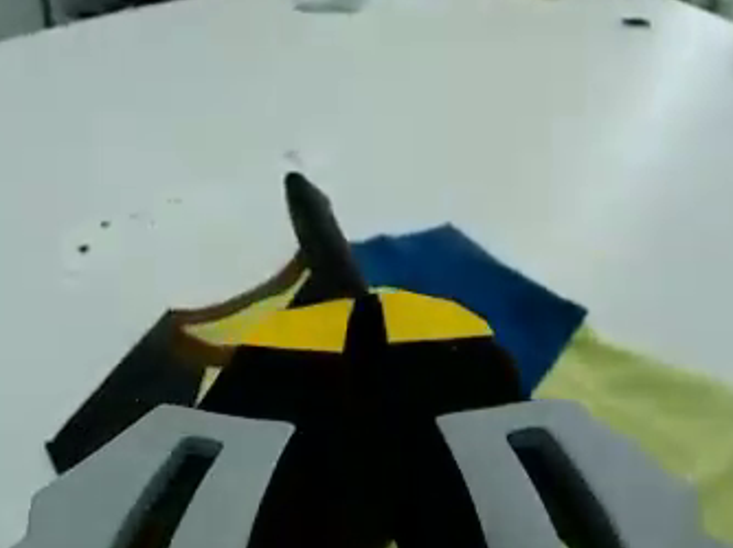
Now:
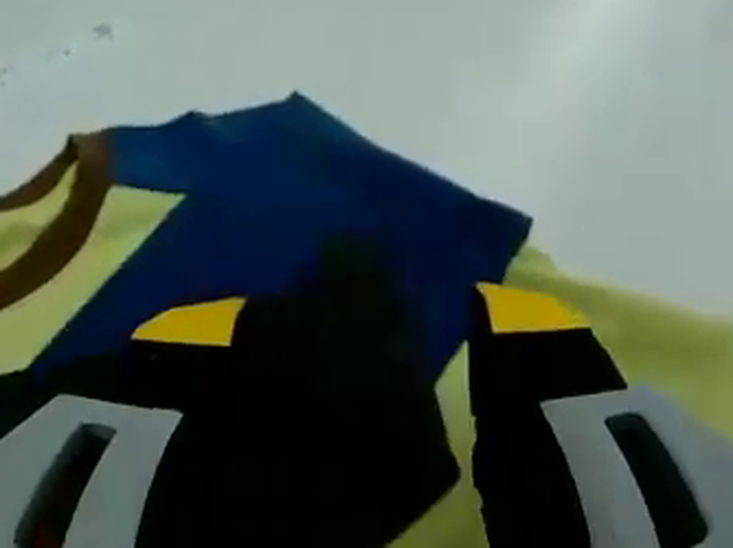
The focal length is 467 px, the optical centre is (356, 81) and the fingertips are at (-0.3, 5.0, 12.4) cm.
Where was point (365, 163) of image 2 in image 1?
[482, 269]
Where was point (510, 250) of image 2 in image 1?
[568, 334]
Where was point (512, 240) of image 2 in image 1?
[571, 326]
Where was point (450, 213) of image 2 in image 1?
[532, 307]
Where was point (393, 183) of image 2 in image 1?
[497, 284]
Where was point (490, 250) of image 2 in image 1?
[555, 335]
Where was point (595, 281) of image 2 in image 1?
[623, 347]
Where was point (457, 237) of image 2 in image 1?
[539, 321]
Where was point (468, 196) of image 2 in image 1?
[546, 293]
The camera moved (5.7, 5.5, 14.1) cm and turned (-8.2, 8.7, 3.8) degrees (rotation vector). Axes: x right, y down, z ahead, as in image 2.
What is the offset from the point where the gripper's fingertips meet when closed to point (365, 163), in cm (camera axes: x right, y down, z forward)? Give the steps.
Same point in image 1: (482, 269)
Lens distortion: too large to triangulate
Depth ≈ 21.4 cm
Right of the camera = (x − centre x) × depth ÷ focal length = (365 − 356) × 21.4 ÷ 467 = 0.4 cm
Down from the camera = (y − centre y) × depth ÷ focal length = (163 − 81) × 21.4 ÷ 467 = 3.8 cm
Offset = (right, down, depth) − fingertips = (0.4, 3.8, 21.4) − (-0.3, 5.0, 12.4) = (0.7, -1.2, 9.0) cm
Would the fingertips close on that exact spot? no
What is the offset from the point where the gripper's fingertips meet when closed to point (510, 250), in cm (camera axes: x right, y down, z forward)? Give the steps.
Same point in image 1: (568, 334)
Lens distortion: too large to triangulate
Depth ≈ 17.5 cm
Right of the camera ≈ 6.3 cm
Down from the camera ≈ 6.9 cm
Offset = (right, down, depth) − fingertips = (6.3, 6.9, 17.5) − (-0.3, 5.0, 12.4) = (6.6, 1.9, 5.1) cm
Would the fingertips close on that exact spot? no
